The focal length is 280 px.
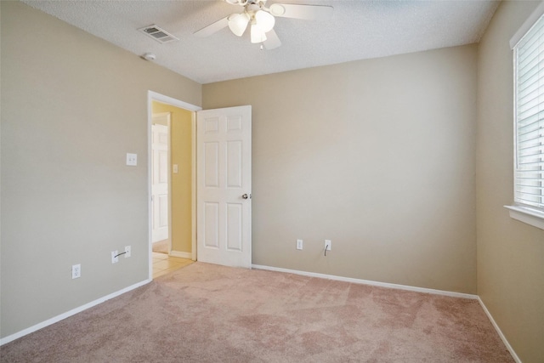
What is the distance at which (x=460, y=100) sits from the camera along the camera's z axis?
107 inches

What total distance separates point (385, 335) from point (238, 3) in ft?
8.27

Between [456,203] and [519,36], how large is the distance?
1.55 meters

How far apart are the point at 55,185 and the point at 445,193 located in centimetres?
353

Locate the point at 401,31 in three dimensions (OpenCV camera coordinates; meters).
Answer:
(1.15, -1.32, 2.48)

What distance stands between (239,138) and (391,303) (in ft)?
8.17

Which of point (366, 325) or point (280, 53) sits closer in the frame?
point (366, 325)

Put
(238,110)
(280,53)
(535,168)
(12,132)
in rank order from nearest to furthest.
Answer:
(535,168)
(12,132)
(280,53)
(238,110)

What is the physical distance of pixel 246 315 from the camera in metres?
2.37

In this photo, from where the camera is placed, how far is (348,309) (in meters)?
2.50

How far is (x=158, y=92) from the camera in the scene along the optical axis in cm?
325

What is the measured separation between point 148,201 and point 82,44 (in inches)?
63.1

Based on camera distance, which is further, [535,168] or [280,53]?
[280,53]

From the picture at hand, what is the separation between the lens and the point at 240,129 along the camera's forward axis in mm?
3600

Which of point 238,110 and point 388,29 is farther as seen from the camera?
point 238,110

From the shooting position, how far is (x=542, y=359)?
1461 millimetres

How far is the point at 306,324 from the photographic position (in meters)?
2.24

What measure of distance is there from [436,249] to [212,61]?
3120 mm

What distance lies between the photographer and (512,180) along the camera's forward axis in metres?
1.86

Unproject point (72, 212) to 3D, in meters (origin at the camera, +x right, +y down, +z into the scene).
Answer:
(-1.72, 0.27, 2.42)

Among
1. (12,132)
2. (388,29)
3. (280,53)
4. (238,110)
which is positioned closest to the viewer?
(12,132)

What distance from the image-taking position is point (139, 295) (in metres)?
2.80

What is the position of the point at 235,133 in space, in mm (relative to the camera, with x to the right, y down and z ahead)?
(-467, -626, 3625)
